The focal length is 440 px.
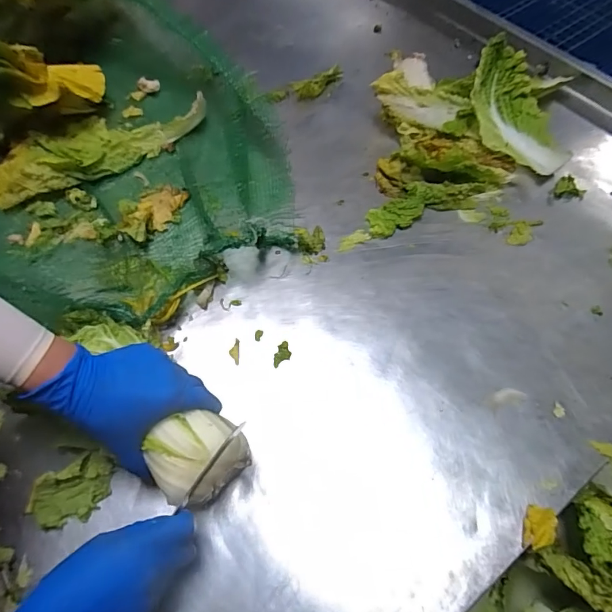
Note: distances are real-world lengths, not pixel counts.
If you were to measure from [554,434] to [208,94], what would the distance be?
752 mm

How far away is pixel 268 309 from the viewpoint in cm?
58.8

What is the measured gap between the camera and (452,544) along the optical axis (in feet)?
1.47

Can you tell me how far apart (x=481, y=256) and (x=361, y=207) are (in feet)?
0.61

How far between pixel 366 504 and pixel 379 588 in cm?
7.7

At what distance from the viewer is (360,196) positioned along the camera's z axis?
67.3 cm

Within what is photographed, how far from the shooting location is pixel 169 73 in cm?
83.6

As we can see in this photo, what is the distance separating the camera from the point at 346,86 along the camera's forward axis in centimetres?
80.1

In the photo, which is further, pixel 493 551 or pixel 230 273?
pixel 230 273

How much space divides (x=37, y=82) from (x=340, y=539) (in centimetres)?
74.8

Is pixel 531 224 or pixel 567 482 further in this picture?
pixel 531 224

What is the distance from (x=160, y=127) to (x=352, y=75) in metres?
0.37

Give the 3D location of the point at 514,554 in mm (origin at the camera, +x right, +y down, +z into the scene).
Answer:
(208, 248, 437)

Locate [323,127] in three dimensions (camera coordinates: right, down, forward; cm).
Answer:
(3.0, -30.9, 75.9)

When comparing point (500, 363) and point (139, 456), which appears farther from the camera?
point (500, 363)

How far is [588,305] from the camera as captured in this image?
56.6cm

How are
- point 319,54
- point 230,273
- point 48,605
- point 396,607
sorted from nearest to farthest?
point 48,605
point 396,607
point 230,273
point 319,54

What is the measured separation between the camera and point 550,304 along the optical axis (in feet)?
1.87

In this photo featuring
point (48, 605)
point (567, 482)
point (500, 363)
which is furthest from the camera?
point (500, 363)

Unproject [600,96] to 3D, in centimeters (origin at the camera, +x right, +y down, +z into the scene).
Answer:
(49.2, -34.9, 73.1)

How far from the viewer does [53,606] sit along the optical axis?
32.7 cm

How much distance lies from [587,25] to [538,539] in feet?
6.96

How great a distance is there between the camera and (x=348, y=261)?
61.9cm
